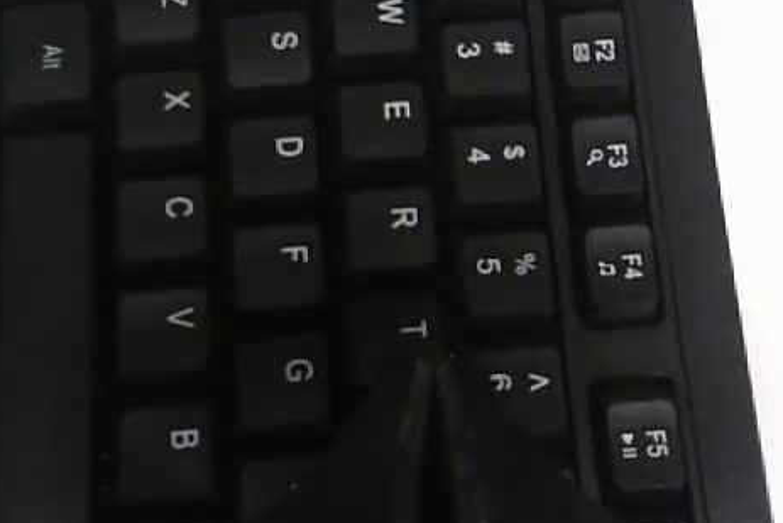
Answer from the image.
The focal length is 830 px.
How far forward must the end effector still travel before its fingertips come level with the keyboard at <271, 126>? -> 3.9 cm
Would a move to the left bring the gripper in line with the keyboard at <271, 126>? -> Yes
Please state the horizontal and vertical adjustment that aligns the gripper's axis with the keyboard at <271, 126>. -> Left 2.7 cm, up 4.0 cm
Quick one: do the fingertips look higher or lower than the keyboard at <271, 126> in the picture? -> Lower
